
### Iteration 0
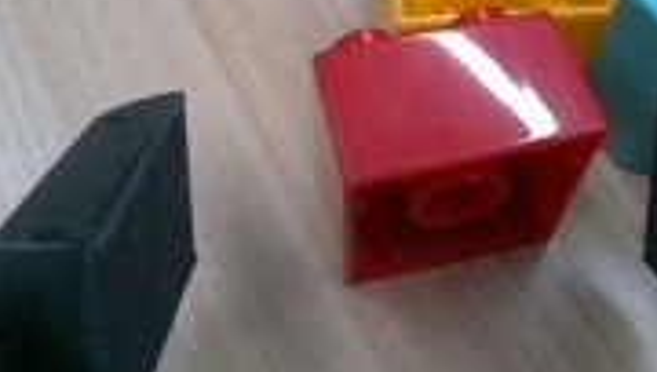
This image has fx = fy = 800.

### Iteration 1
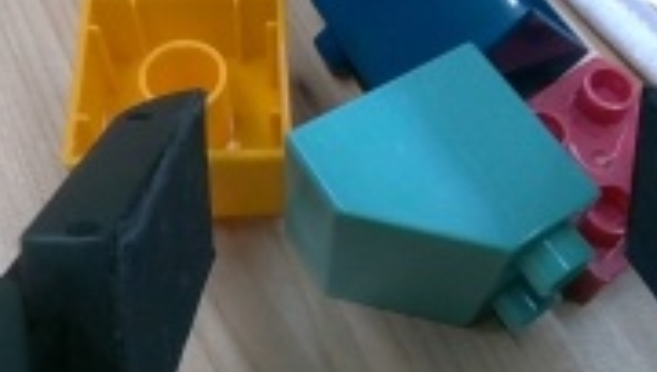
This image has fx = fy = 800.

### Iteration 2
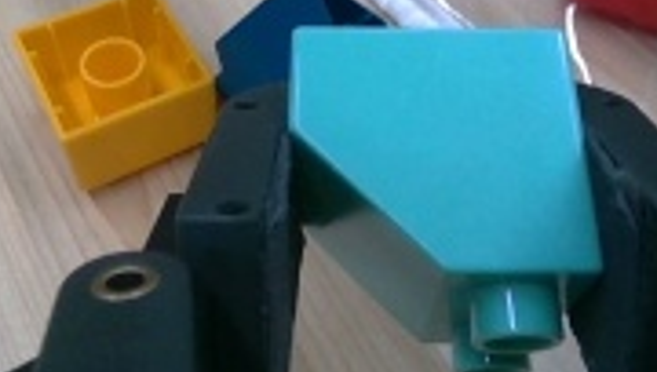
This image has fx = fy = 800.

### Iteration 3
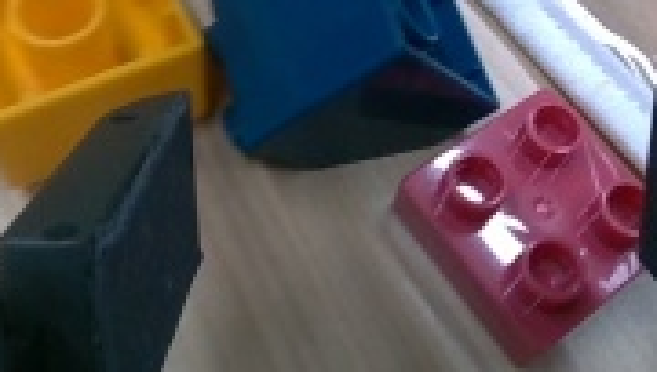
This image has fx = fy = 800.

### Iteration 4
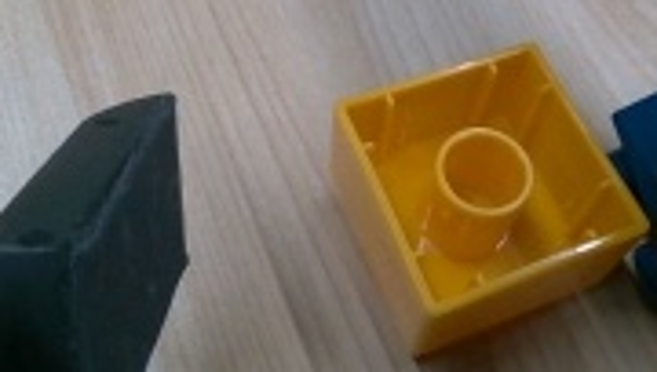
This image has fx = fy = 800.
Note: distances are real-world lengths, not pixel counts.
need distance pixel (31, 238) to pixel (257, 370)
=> approx. 0.056 m
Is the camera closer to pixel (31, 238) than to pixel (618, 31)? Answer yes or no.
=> yes
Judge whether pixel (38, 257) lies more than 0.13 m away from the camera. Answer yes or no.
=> no
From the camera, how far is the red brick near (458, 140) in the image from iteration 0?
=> approx. 0.091 m
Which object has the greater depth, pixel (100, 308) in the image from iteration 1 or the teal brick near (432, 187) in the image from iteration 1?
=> the teal brick near (432, 187) in the image from iteration 1
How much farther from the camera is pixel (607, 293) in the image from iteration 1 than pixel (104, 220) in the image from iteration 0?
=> 0.061 m
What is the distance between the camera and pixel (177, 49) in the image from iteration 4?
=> approx. 0.139 m
